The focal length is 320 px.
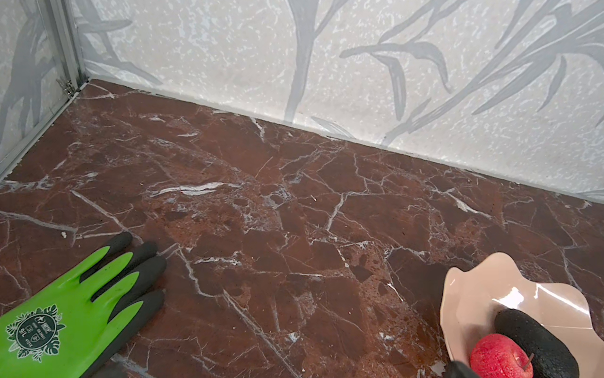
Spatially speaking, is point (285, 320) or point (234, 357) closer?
point (234, 357)

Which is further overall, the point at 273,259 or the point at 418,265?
the point at 418,265

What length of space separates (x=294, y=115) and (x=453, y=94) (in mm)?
291

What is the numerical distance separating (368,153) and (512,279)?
29.0cm

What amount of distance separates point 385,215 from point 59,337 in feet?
1.413

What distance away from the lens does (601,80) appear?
0.584 metres

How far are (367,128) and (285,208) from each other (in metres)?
0.276

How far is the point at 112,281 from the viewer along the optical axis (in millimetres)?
308

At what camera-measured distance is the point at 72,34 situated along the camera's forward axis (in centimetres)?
50.5

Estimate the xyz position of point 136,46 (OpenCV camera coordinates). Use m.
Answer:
(-0.283, -0.226, 0.536)

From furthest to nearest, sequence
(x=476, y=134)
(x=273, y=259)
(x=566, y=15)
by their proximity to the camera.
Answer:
(x=476, y=134), (x=566, y=15), (x=273, y=259)

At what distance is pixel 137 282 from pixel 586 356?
524mm

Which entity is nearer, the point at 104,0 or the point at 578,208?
the point at 104,0

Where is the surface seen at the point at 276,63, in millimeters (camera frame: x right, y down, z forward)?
(-46, -204, 559)

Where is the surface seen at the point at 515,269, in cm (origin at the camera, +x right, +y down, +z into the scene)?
(27.5, 9.8, 42.6)

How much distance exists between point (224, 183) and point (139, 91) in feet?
0.789

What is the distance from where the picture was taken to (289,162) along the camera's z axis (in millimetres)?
530

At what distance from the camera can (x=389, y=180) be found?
572mm

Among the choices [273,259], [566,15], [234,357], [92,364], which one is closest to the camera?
[92,364]

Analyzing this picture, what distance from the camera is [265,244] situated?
0.413 metres

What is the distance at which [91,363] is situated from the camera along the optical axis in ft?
0.880

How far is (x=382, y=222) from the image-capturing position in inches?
19.61

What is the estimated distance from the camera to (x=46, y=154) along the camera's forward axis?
408mm
